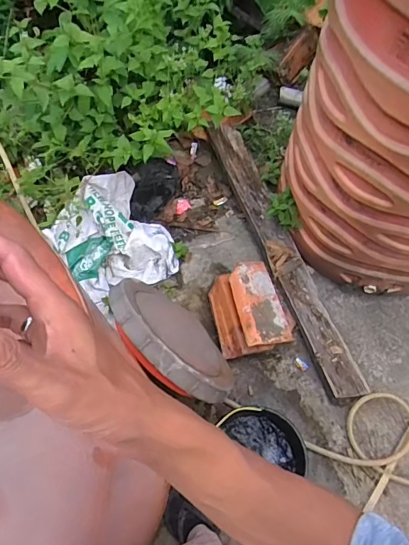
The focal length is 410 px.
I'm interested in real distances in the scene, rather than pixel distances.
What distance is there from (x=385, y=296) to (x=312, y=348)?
367 millimetres

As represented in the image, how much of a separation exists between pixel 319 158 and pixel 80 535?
3.580 ft

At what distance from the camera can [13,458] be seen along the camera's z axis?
0.373m

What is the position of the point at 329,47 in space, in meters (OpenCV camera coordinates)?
(0.307, -0.553, 1.020)

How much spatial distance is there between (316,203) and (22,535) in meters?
1.182

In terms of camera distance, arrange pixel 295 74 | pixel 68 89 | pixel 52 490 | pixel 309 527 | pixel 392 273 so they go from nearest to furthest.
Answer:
1. pixel 309 527
2. pixel 52 490
3. pixel 68 89
4. pixel 392 273
5. pixel 295 74

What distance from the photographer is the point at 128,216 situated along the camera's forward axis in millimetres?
1580

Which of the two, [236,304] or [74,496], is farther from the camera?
[236,304]

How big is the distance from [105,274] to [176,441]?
134.5cm

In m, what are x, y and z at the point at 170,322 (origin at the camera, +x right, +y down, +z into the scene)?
(-0.095, 0.138, 1.145)

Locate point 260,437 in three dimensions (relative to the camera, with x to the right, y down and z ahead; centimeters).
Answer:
(16.2, 48.1, 120.8)

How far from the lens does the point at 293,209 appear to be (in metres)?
1.478

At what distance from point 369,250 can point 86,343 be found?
1219 mm

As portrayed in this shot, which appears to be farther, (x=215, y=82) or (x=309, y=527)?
(x=215, y=82)

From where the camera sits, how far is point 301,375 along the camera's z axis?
142.4cm

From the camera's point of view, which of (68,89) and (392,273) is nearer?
(68,89)

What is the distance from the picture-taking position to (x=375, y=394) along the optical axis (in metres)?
1.364

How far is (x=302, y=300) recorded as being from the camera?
4.820 ft

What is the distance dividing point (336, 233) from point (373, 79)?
1.806 feet

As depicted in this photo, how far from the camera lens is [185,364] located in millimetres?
1040

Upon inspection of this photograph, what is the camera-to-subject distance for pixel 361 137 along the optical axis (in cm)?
101.9

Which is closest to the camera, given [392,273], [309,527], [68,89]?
[309,527]

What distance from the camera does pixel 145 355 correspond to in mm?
1012
